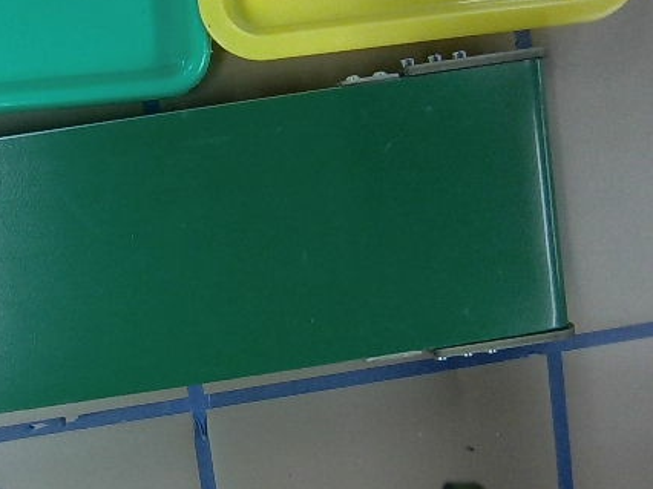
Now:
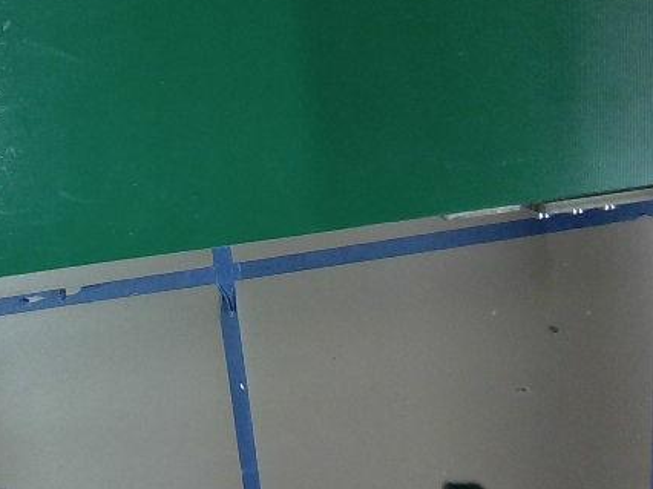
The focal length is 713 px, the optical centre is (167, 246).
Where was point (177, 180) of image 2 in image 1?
[157, 332]
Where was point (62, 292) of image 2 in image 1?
[62, 419]
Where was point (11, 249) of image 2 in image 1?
[26, 386]
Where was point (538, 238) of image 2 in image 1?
[451, 373]
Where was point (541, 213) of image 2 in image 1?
[440, 357]
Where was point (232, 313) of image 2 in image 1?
[204, 437]
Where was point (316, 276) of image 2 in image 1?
[272, 405]
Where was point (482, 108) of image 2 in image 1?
[387, 277]
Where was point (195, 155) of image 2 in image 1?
[171, 313]
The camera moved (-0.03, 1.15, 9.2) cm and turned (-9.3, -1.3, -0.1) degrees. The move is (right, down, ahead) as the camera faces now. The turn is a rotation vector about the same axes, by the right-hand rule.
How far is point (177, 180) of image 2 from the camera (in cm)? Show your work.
In image 1: (157, 332)
Lens distortion: small
With the camera's turn undone = (157, 332) rotated by (9.3, 1.3, 0.1) degrees = (173, 216)
Parallax in y = 216 - 180 = 36 px
Pixels from centre = 216 - 246 = -30 px
Depth = (focal length * move down - pixels from centre * move ahead) / parallax = (713 * 1.15 - (-30) * 9.2) / 36 = (819.95 - (-276)) / 36 = 1095.95 / 36 = 30.4 cm
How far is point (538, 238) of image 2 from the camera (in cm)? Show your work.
In image 1: (451, 373)
Lens distortion: small
With the camera's turn undone = (451, 373) rotated by (9.3, 1.3, 0.1) degrees = (465, 257)
Parallax in x = 465 - 538 = -73 px
Pixels from centre = 465 - 167 = 298 px
Depth = (focal length * move right - pixels from centre * move ahead) / parallax = (713 * (-0.03) - 298 * 9.2) / (-73) = (-21.39 - 2741.6) / (-73) = -2762.99 / (-73) = 37.8 cm
